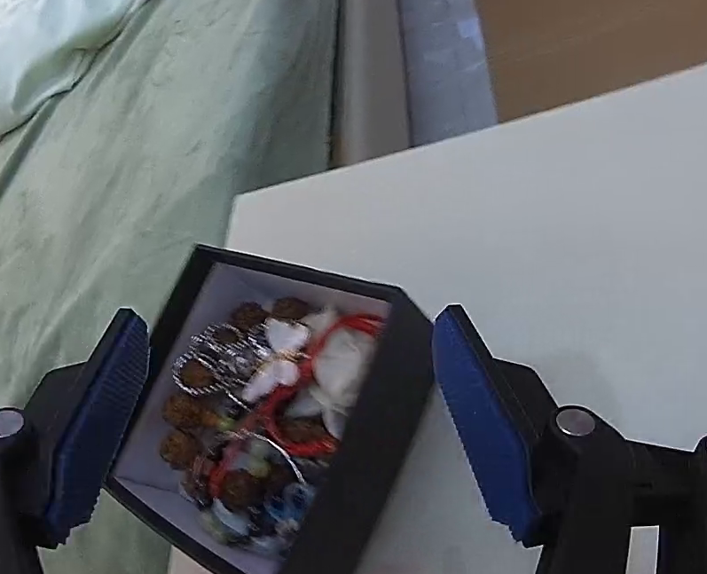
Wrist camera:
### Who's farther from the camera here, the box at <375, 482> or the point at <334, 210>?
the point at <334, 210>

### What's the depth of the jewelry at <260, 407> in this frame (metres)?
~0.218 metres

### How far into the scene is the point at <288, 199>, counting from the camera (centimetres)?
~31.0 centimetres

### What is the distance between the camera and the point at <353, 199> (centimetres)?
~28.8 centimetres

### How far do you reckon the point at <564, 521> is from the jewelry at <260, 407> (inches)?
~6.6 inches

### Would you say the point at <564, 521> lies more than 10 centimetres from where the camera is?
no

